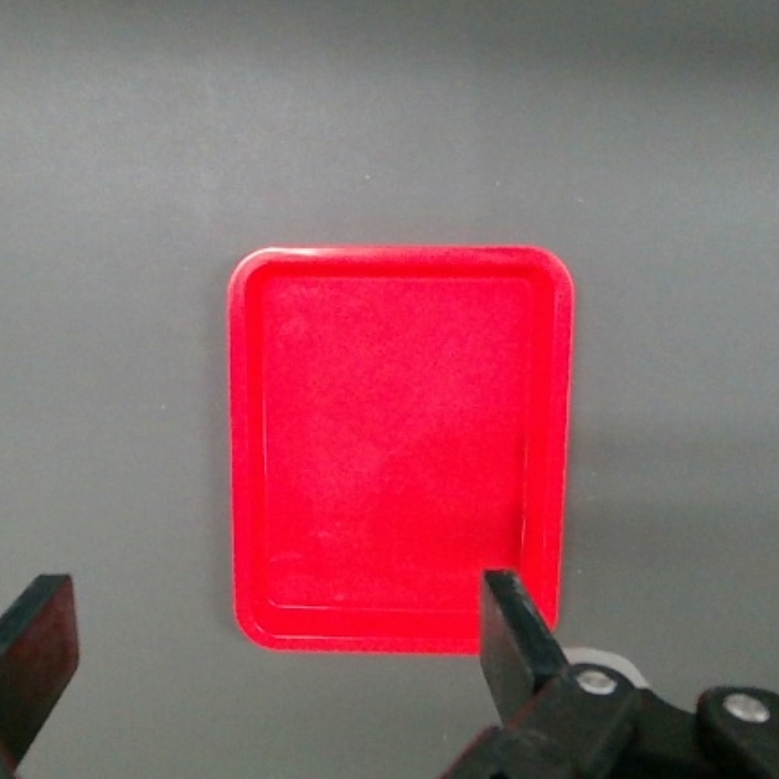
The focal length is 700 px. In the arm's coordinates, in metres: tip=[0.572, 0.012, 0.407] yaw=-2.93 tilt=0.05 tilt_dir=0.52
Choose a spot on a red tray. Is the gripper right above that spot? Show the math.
Red tray: at (402, 445)
Where the gripper would land: (336, 379)
Error right in the picture ~ 0.053 m
Error up in the picture ~ -0.056 m
Picture right, in the arm's axes = (cos(yaw), sin(yaw)) = (cos(-2.93), sin(-2.93)) = (-0.978, -0.210)
Picture up, in the arm's axes = (-sin(yaw), cos(yaw)) = (0.210, -0.978)
Move = error right * picture right + error up * picture up = 0.053 * (-0.978, -0.210) + (-0.056) * (0.210, -0.978) = (-0.064, 0.044) m
Goal = tip + move = (0.572, 0.012) + (-0.064, 0.044) = (0.508, 0.056) m
Distance to move = sqrt((-0.064)**2 + 0.044**2) = 0.078 m
Lined up (within 0.02 m)? 0.078 >= 0.02, so no
